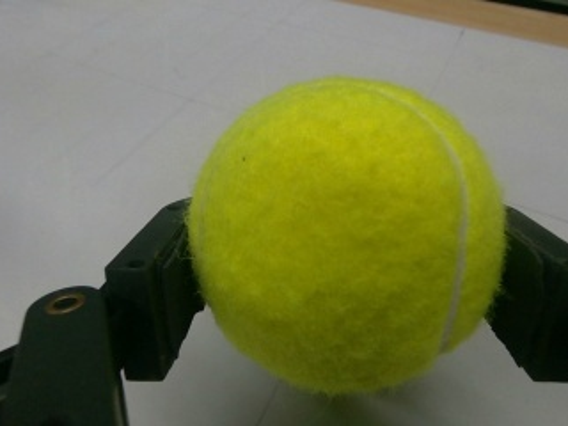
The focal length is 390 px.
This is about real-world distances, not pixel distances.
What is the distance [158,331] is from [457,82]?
22.7 centimetres

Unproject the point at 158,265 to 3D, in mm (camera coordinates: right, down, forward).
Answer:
(-22, 9, 70)

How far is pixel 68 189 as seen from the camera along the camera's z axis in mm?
187

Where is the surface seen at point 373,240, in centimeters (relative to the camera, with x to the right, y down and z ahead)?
(1.2, 0.4, 5.0)

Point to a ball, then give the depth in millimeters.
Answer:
(345, 235), 51 millimeters

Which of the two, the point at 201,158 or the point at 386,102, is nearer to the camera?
the point at 386,102

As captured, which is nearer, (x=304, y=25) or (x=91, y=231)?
(x=91, y=231)

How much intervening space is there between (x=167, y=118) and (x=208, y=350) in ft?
0.448

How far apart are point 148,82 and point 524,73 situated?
0.767 feet

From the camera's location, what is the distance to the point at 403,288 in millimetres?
51

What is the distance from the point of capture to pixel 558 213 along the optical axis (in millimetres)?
164

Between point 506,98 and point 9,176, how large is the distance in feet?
0.883

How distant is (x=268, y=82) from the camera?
0.236 metres

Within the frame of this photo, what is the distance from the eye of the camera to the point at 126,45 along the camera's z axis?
0.272 m

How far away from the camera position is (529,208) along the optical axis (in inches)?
6.55

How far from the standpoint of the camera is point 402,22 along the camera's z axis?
0.279 m

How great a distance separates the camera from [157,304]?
0.069m

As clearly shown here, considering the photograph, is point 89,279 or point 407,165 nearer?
point 407,165
